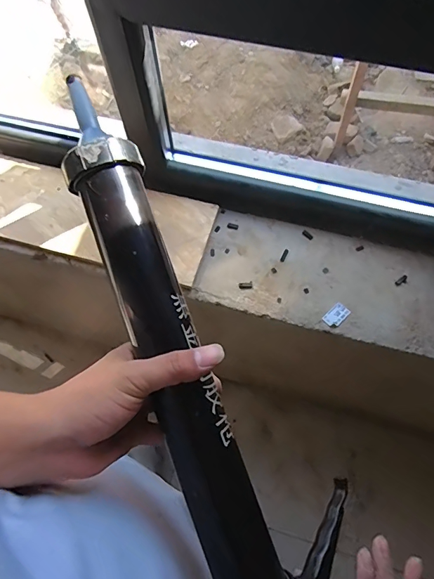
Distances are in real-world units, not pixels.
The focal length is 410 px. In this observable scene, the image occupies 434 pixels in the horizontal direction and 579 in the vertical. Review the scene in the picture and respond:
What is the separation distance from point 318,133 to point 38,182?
1678 mm

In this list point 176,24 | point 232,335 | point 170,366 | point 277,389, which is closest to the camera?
point 170,366

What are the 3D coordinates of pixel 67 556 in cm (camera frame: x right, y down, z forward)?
(-9.3, 16.6, 25.2)

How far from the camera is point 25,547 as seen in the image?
237 mm

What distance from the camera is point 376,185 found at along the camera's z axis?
0.86m

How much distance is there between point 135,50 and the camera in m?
0.60

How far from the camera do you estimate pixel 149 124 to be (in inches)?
28.42

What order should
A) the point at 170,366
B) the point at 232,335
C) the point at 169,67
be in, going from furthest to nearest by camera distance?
the point at 169,67, the point at 232,335, the point at 170,366

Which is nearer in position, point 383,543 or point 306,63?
point 383,543

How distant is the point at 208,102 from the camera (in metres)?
2.21

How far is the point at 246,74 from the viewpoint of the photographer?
2.23 metres

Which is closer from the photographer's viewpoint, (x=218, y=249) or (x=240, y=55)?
(x=218, y=249)

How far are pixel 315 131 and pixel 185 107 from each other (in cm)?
71.1

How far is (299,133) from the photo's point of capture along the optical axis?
2.13 meters

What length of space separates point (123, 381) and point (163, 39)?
8.261 ft

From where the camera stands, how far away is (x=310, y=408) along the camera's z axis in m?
1.37

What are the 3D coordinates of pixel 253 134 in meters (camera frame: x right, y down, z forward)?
(0.193, -0.812, 2.132)

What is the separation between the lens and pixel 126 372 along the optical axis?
290mm

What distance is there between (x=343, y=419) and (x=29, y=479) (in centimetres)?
126.5

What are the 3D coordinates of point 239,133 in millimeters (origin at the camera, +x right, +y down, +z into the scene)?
(120, -820, 2142)

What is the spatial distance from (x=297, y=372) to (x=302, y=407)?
12.2cm

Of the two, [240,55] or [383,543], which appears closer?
[383,543]

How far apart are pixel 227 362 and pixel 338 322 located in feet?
1.92
